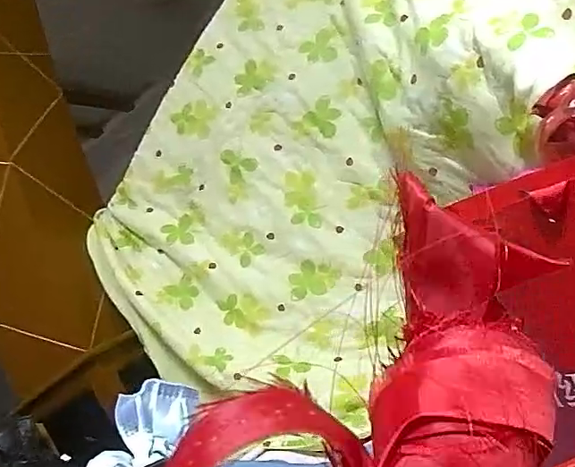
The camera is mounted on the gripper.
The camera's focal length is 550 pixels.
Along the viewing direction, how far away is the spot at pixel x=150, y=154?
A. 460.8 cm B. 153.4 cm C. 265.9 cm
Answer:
B. 153.4 cm
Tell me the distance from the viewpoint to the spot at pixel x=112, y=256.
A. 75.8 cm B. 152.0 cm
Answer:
B. 152.0 cm
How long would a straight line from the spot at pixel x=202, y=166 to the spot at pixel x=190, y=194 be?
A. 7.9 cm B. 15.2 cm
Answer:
A. 7.9 cm
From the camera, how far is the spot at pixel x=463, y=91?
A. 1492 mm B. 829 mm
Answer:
B. 829 mm
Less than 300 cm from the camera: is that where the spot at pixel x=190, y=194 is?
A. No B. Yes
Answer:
B. Yes
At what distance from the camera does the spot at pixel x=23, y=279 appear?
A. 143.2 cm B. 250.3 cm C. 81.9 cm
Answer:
A. 143.2 cm
